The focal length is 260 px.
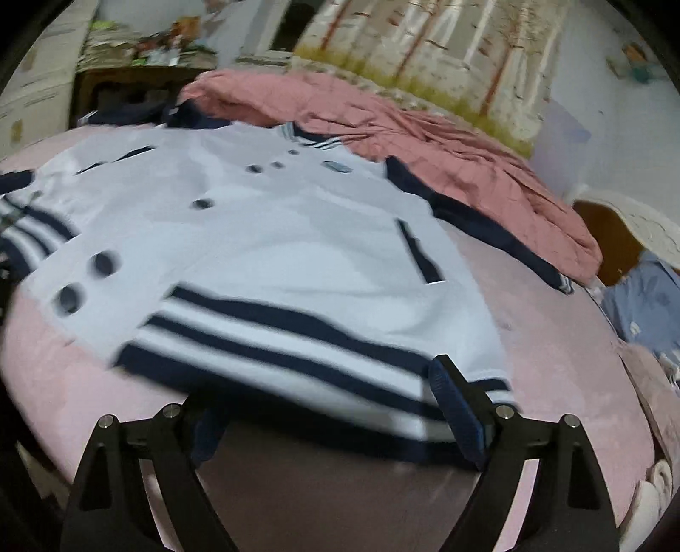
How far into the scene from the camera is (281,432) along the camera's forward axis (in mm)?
95

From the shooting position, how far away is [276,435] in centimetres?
9.3

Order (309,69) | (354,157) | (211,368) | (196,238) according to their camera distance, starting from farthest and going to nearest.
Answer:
(309,69) > (354,157) > (196,238) > (211,368)

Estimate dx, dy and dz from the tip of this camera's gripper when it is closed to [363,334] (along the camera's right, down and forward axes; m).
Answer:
(0.013, -0.010, 0.010)

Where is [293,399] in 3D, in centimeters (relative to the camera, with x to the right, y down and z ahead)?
(-1.9, 4.8, 10.3)

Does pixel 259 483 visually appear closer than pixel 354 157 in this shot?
Yes

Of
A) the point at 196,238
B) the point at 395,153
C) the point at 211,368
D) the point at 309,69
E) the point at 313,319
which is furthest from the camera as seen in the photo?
the point at 309,69

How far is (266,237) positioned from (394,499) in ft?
0.587

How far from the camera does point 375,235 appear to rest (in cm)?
26.1

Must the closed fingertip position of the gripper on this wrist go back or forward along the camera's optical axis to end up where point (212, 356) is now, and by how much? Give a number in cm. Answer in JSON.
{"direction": "back", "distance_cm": 2.7}

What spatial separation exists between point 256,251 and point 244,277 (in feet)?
0.086

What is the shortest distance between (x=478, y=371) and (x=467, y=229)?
0.430 metres

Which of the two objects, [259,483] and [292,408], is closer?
[259,483]

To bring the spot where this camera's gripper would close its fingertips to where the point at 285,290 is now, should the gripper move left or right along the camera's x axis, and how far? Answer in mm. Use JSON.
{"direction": "left", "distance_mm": 31}

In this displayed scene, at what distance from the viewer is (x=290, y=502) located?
7.2cm

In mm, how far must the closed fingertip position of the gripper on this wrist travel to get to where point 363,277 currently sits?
68

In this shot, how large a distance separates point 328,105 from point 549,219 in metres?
0.863

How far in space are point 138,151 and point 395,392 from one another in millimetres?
432

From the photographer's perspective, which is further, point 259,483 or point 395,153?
point 395,153

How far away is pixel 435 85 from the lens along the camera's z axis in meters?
0.916

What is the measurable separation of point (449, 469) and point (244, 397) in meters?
0.106

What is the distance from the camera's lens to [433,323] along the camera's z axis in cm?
16.5

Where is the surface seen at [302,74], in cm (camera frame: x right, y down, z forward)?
(-13.6, -82.1, 75.7)

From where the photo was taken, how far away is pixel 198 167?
0.264 metres

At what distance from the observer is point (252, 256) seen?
0.159 metres

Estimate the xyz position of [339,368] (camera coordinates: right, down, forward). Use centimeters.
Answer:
(0.1, 3.8, 11.8)

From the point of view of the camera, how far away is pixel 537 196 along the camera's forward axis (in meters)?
0.711
